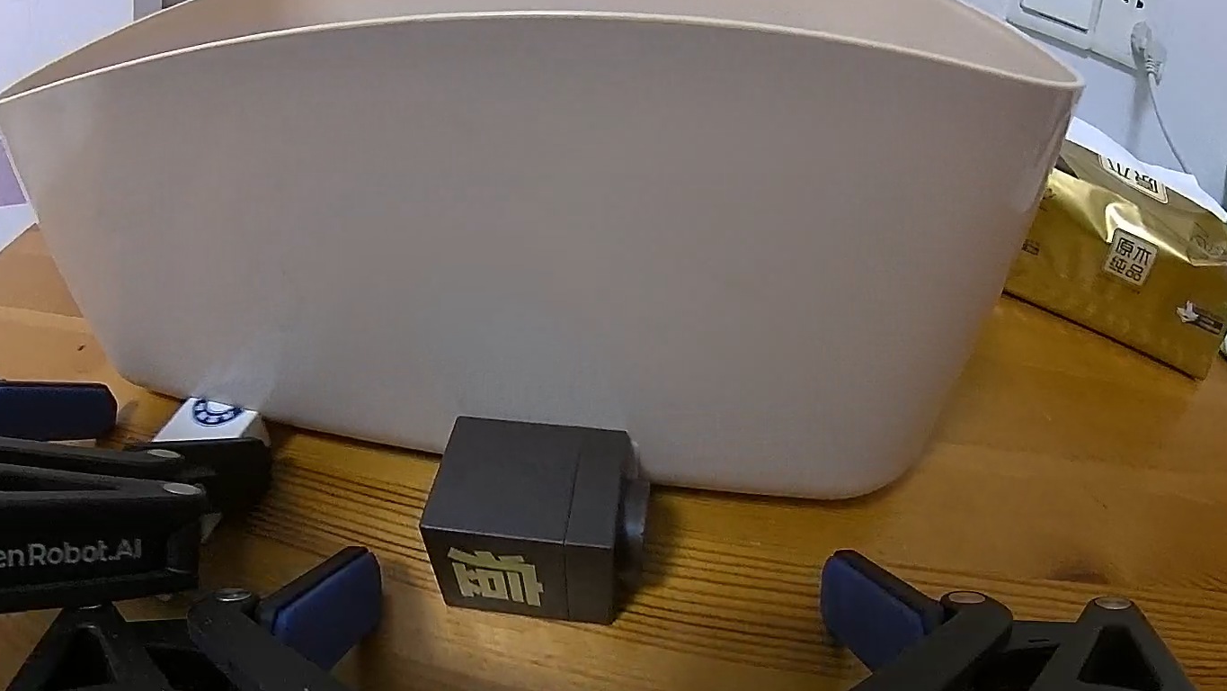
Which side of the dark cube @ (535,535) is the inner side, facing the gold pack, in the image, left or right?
right
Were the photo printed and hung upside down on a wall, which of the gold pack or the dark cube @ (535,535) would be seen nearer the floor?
the gold pack
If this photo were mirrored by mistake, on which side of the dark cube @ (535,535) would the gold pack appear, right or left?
left
